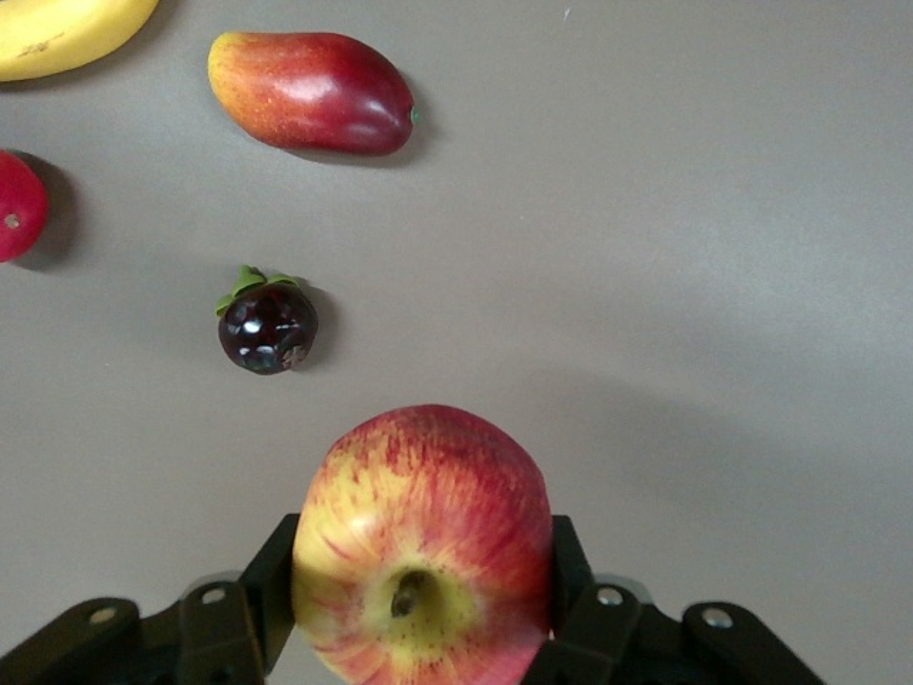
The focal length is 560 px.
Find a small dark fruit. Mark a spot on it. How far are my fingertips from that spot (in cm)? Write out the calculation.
Where the fingertips would meet: pixel (426, 557), depth: about 16.4 cm
Small dark fruit: pixel (267, 320), depth: about 33.7 cm
Ahead = object depth - fingertip depth = 33.7 - 16.4 = 17.3 cm
Right of the fingertips: about -10.8 cm
Down from the fingertips: about -7.9 cm
Total distance = sqrt(ahead^2 + right^2 + down^2) = sqrt(17.3^2 + (-10.8)^2 + (-7.9)^2) = 21.9 cm
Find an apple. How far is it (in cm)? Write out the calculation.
Position in the image: (422, 545)
Opposite edges: (294, 544), (551, 544)
Apparent size = 551 - 294 = 257 px
Real size: about 6.2 cm
Depth = focal length * real size / apparent size = 560 * 6.2 / 257 = 13.5 cm
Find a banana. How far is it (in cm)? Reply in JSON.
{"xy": [49, 36], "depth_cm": 31.6}
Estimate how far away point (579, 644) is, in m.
0.09
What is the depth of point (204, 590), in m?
0.11
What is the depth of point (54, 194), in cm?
37.2
